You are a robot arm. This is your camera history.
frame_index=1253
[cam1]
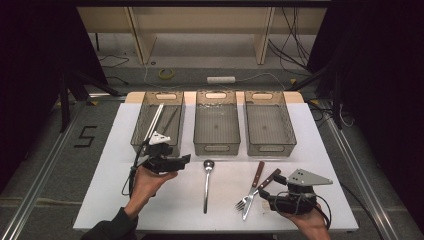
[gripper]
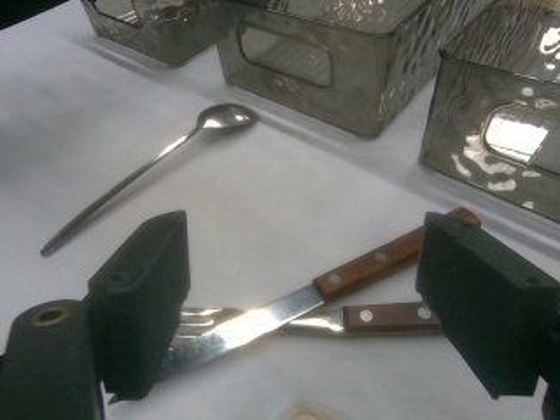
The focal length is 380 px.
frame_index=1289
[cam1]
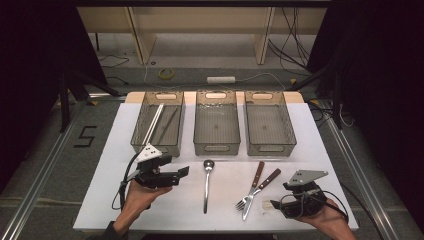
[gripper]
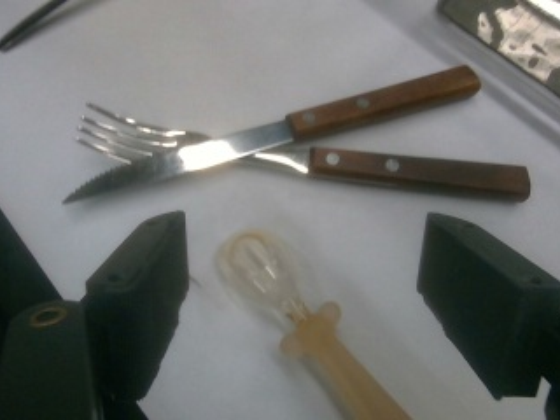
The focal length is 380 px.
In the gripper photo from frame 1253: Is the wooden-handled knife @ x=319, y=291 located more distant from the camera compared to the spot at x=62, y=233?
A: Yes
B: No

B

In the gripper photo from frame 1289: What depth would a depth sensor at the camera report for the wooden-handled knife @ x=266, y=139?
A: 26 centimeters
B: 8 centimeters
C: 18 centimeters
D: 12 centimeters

C

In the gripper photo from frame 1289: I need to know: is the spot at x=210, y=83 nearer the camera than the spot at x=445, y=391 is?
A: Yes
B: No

B

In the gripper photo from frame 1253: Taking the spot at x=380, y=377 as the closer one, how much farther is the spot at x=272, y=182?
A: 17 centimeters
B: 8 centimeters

B

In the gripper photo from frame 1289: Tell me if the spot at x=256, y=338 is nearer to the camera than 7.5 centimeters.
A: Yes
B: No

B

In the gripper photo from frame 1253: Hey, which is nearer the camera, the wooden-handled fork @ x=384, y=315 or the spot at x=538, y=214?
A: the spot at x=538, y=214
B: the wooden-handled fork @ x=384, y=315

B

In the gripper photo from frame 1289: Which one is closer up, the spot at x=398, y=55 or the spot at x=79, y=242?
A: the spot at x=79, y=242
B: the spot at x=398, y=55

A

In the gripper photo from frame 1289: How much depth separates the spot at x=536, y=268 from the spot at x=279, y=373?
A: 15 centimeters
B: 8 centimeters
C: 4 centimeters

B

